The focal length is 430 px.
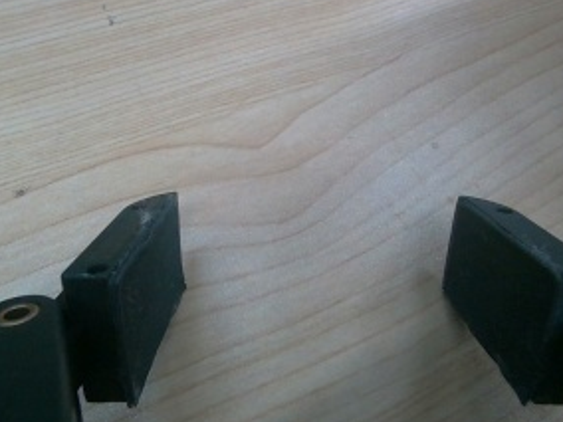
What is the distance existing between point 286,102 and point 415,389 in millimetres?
87

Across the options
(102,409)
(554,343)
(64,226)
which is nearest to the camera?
(554,343)

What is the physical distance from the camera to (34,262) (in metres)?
0.108

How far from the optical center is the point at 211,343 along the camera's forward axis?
99 mm

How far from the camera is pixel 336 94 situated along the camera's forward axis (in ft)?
0.444

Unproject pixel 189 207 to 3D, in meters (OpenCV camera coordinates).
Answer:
(-0.025, -0.001, 0.116)

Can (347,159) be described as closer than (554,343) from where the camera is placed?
No

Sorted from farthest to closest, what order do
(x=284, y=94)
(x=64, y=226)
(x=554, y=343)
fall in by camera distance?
1. (x=284, y=94)
2. (x=64, y=226)
3. (x=554, y=343)

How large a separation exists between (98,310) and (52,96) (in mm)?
97

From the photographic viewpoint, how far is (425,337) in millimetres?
100

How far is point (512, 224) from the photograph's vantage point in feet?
0.253

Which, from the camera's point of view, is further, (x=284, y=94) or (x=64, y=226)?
(x=284, y=94)

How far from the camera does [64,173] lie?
0.395 ft

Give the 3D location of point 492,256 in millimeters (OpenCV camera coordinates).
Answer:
(38, 8, 77)

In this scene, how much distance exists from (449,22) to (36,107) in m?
0.140

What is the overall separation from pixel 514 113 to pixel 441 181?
0.036 m

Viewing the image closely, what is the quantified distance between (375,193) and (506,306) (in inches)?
2.00

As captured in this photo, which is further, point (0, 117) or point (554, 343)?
point (0, 117)

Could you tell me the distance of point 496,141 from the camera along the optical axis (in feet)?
0.418

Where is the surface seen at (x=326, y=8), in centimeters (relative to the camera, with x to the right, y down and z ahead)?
(1.6, -7.3, 15.4)

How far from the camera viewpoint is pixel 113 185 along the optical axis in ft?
0.390

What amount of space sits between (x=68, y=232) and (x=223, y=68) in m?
0.070

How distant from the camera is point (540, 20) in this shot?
0.501ft
